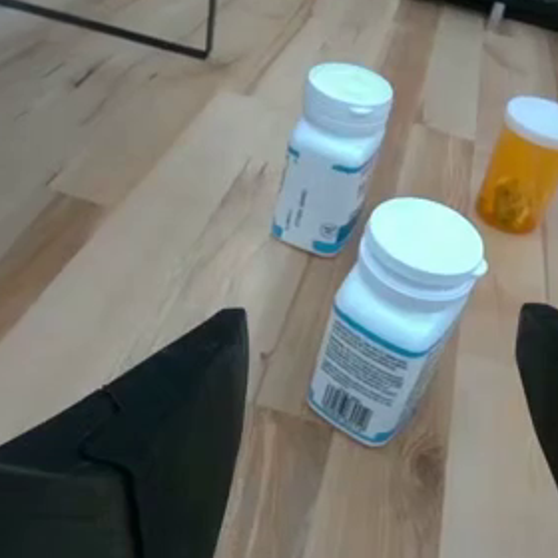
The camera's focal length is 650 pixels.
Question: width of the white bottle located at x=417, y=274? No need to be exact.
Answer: About 39 mm.

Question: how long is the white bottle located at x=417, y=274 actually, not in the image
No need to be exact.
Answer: About 90 mm.

